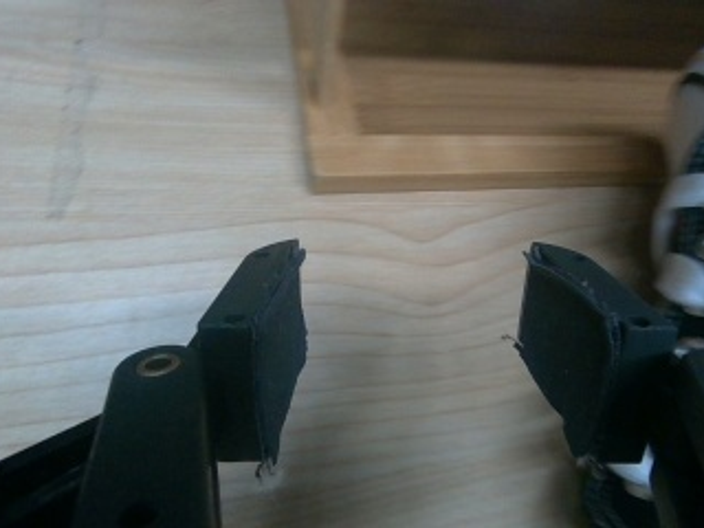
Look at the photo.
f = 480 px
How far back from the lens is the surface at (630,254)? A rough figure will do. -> 18 centimetres.
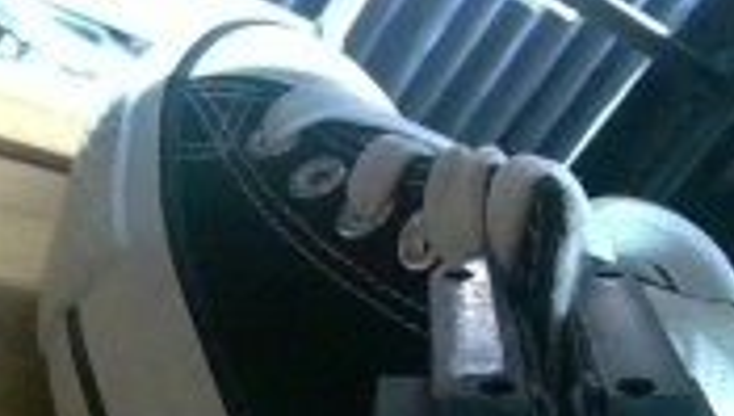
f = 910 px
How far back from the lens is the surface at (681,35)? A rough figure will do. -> 153 centimetres.
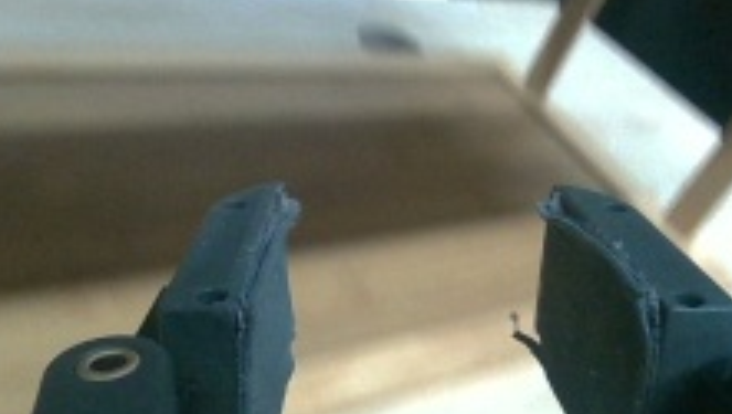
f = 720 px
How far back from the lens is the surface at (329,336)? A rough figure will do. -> 28 centimetres.
